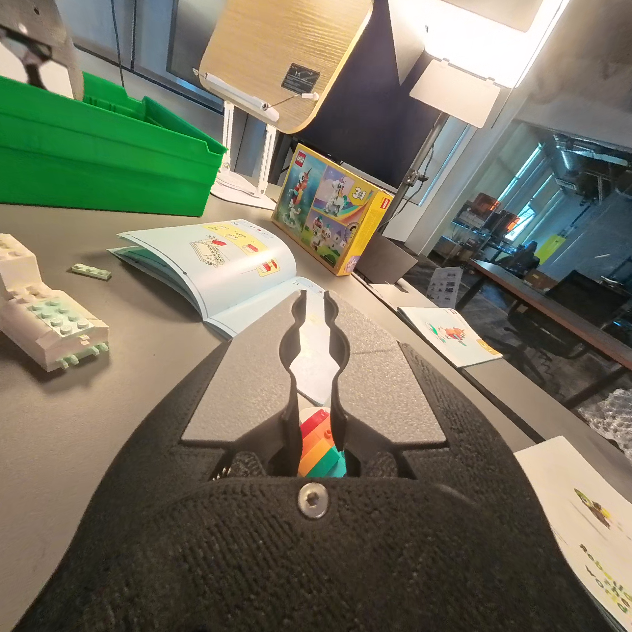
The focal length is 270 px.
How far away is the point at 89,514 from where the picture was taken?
0.172 feet

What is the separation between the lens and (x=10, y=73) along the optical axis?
0.224 meters

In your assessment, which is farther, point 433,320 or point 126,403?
point 433,320

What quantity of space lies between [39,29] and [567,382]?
383.7 centimetres

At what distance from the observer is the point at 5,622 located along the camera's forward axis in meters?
0.086

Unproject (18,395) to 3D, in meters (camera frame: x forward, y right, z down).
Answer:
(0.135, -0.151, 0.040)

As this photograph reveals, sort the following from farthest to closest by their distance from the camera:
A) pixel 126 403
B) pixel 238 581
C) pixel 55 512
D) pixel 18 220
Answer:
pixel 18 220 → pixel 126 403 → pixel 55 512 → pixel 238 581

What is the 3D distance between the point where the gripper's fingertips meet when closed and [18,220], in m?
0.281

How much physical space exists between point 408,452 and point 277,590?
0.037 meters

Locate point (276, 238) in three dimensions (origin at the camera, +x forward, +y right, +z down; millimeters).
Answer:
(358, -53, -104)

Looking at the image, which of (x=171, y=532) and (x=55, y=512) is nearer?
(x=171, y=532)

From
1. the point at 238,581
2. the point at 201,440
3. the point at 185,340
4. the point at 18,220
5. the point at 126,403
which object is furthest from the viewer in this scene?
the point at 18,220

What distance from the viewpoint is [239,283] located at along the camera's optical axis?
26.9 cm

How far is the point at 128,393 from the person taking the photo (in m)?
0.158

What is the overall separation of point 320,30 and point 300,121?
5.66 inches

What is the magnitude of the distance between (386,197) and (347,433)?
0.394m

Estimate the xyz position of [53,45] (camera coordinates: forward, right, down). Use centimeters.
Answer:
(24.4, -24.1, -24.8)

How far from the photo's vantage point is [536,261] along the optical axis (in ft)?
16.237

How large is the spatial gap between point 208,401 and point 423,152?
76.8 centimetres

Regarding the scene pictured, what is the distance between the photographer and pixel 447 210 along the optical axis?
15.450 feet

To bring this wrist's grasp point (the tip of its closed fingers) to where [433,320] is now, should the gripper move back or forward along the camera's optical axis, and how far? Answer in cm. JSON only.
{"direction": "forward", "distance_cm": 29.8}

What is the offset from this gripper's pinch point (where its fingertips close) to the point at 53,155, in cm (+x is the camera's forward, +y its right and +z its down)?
(9.0, -24.1, -13.4)

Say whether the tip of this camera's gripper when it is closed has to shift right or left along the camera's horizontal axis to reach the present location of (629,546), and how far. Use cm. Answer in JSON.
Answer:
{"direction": "right", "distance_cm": 26.6}

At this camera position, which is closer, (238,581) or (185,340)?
(238,581)

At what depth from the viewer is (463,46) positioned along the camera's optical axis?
48.3 centimetres

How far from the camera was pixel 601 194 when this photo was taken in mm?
4604
